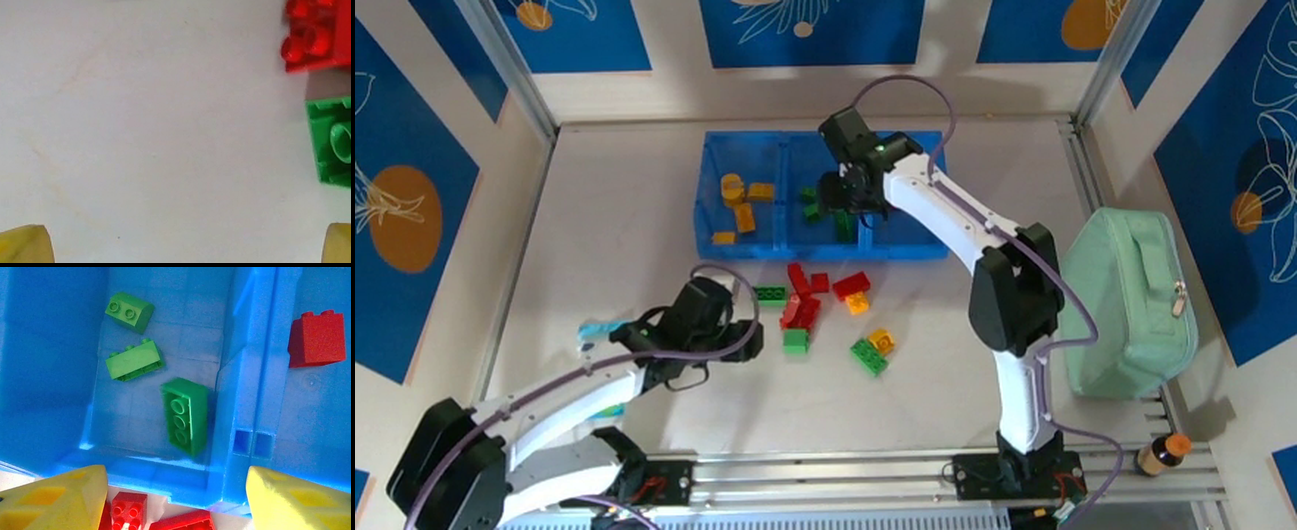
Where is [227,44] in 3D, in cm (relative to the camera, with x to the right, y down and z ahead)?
(1.9, -3.2, 16.1)

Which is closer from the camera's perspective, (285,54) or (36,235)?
(36,235)

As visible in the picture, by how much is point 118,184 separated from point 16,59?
0.053 meters

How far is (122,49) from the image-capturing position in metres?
0.151

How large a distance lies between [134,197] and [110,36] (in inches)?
2.13

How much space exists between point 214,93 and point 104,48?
0.136 feet

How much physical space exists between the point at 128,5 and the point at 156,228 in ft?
0.250

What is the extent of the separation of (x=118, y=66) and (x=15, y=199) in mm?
53

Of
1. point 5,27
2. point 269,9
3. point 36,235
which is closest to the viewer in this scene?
point 36,235

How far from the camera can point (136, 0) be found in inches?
5.99

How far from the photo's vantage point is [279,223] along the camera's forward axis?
16.7 centimetres

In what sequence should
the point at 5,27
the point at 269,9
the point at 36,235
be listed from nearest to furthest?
the point at 36,235 < the point at 5,27 < the point at 269,9

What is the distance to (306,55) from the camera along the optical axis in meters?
0.151

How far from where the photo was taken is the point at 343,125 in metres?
0.151

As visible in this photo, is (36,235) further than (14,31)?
No

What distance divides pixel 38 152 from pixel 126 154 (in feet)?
0.093

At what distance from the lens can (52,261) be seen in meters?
0.099

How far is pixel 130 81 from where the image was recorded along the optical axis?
15.2 cm

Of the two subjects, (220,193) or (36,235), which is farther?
(220,193)

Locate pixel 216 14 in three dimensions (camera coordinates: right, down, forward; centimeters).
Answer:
(1.5, -4.3, 16.0)

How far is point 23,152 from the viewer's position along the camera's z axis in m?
0.144

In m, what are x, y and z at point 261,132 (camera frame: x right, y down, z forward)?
(0.031, 0.000, 0.164)

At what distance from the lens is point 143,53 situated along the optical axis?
6.03 inches
